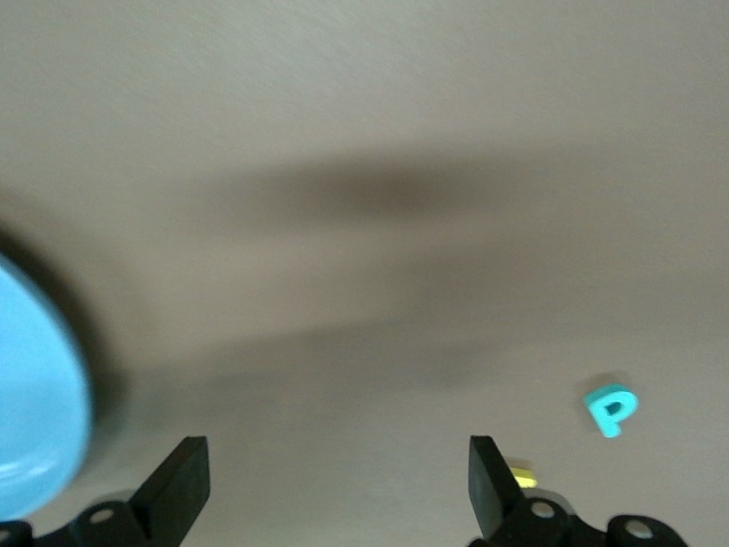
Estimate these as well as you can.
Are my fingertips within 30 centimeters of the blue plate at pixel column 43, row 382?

Yep

